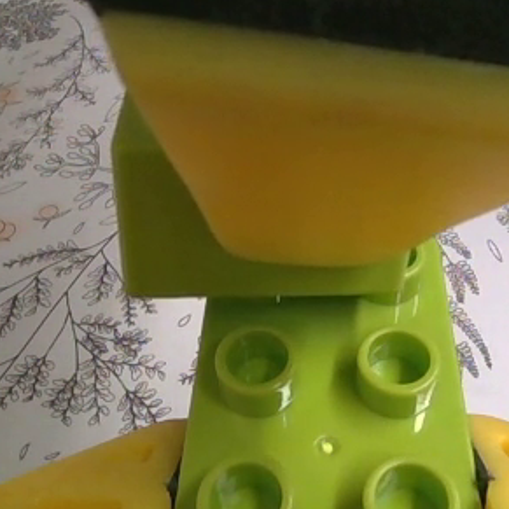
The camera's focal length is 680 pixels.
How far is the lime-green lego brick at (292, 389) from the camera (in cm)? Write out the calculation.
Physical size ≈ 3.1 cm
Edge pixels: (193, 392), (460, 385)
Size in pixels = √((460 − 193)² + (392 − 385)²) = 267 px
Distance = focal length × physical size ÷ size in pixels = 680 × 3.1 ÷ 267 = 7.9 cm
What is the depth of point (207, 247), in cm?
7.7
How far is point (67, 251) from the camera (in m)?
0.238
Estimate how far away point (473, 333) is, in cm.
21.4
